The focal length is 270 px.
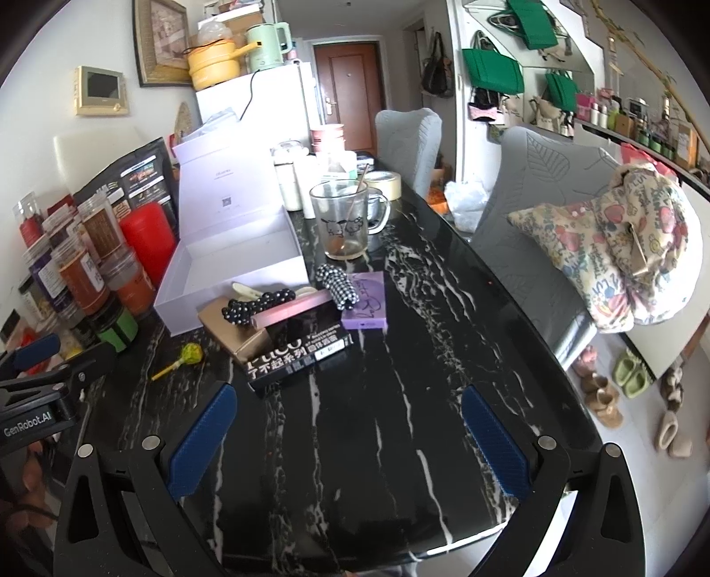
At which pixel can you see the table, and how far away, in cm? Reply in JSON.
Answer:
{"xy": [400, 355], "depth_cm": 28.0}

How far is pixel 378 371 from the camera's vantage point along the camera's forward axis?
0.269 m

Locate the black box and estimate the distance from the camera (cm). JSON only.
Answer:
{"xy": [297, 355], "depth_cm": 27.1}

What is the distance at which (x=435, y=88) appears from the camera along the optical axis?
1.630 metres

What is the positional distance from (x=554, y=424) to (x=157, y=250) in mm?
624

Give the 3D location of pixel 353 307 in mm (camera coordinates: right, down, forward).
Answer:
(5, 6, 318)

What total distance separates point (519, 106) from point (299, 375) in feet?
7.935

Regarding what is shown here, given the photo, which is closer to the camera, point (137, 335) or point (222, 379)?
point (222, 379)

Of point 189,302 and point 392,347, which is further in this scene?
point 189,302

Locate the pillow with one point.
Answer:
[621, 258]

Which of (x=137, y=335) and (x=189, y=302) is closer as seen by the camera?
(x=189, y=302)

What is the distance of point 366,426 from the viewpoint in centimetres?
22.6

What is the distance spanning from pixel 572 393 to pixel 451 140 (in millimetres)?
2214

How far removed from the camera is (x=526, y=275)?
45.0 centimetres

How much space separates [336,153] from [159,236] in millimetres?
432

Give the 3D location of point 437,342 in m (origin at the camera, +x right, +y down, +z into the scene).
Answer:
(0.097, 0.044, 0.286)

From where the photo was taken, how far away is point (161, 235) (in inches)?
15.90

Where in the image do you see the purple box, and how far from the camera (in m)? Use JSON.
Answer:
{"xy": [366, 302], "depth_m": 0.323}

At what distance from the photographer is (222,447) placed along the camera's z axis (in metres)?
0.217

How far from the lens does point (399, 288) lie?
36.1 centimetres

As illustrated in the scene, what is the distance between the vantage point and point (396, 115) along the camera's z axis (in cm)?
81.6

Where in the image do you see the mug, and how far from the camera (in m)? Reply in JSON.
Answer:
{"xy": [340, 222], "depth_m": 0.372}
